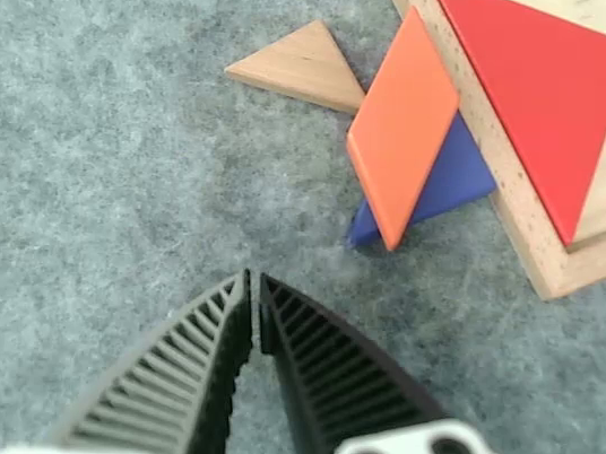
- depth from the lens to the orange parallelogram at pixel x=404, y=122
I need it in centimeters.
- around 12.5 cm
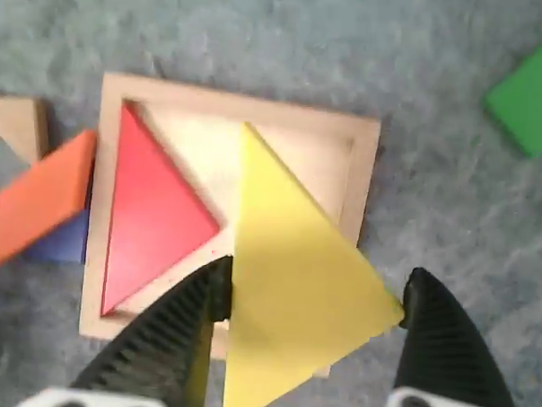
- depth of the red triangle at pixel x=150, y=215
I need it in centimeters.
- around 19.3 cm
